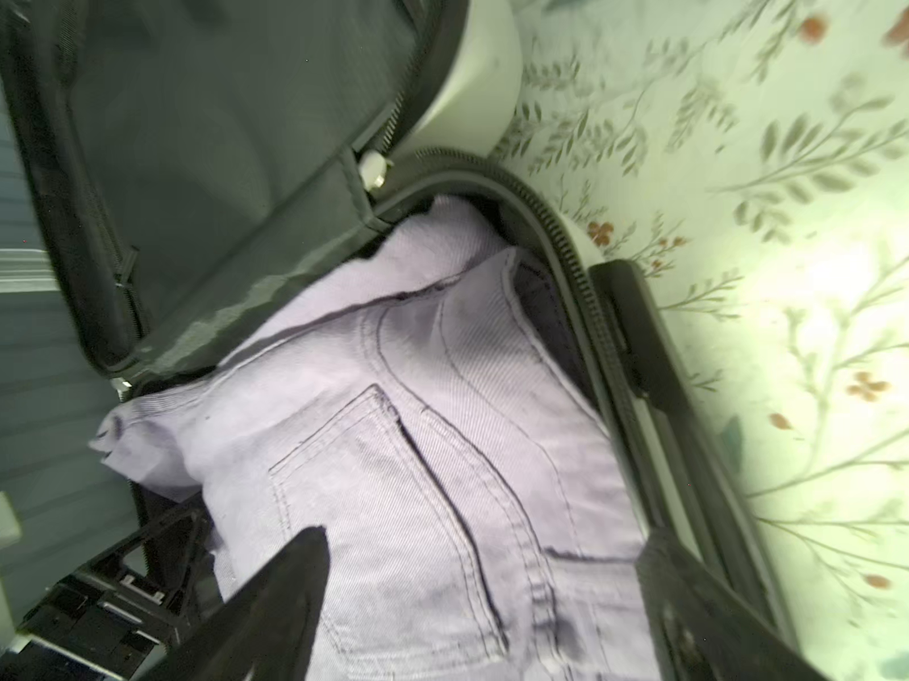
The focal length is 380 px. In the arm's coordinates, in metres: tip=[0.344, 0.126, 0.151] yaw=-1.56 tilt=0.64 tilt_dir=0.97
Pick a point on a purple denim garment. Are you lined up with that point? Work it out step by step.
Purple denim garment: at (396, 419)
Going straight down, the gripper lands at: (551, 470)
Error right in the image ~ -0.072 m
Error up in the image ~ 0.006 m
Image right, in the arm's axes = (cos(yaw), sin(yaw)) = (cos(-1.56), sin(-1.56)) = (0.011, -1.000)
Image up, in the arm's axes = (-sin(yaw), cos(yaw)) = (1.000, 0.011)
Move = error right * image right + error up * image up = -0.072 * (0.011, -1.000) + 0.006 * (1.000, 0.011) = (0.005, 0.072) m
Target = tip + move = (0.344, 0.126) + (0.005, 0.072) = (0.349, 0.198) m
Length of the move = sqrt(0.005**2 + 0.072**2) = 0.072 m
Lined up (within 0.02 m)? 0.072 >= 0.02, so no
